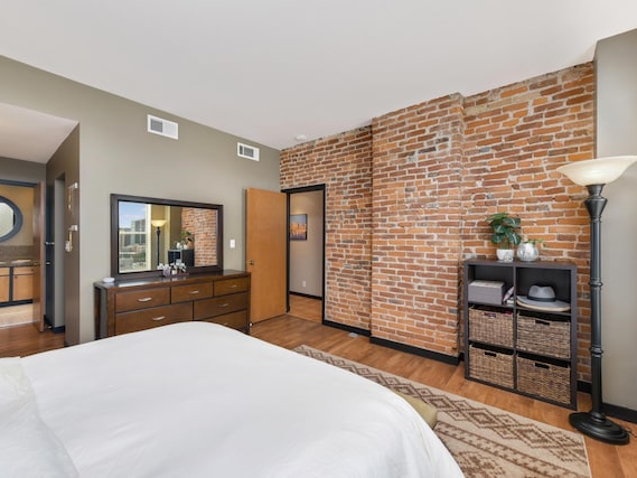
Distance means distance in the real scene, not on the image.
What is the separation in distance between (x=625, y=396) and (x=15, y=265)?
8276 millimetres

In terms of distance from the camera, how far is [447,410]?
2293 millimetres

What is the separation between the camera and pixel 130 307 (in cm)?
273

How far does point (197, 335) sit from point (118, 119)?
268cm

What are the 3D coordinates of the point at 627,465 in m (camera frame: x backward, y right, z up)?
(-1.80, 1.79, -1.32)

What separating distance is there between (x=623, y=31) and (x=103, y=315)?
15.7 ft

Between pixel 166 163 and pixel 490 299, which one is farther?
pixel 166 163

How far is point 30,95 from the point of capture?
8.27ft

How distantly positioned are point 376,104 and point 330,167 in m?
1.24

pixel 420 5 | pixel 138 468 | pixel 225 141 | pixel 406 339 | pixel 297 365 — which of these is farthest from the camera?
pixel 225 141

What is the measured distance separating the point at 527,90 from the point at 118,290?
426 centimetres

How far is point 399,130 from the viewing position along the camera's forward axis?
348 centimetres

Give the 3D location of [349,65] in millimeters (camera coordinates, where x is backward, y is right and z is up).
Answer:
(-2585, 267, 1511)

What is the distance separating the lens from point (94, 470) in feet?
2.40

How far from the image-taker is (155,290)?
291 centimetres

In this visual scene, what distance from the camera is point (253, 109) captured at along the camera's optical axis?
11.1 feet

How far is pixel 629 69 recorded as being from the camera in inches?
88.3

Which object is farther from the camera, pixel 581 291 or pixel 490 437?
pixel 581 291

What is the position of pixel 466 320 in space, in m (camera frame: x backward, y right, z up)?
(-2.79, 1.36, -0.75)

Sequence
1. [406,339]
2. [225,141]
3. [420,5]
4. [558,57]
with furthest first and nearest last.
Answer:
[225,141]
[406,339]
[558,57]
[420,5]

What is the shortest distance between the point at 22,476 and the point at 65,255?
12.5ft

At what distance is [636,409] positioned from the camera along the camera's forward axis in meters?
2.20
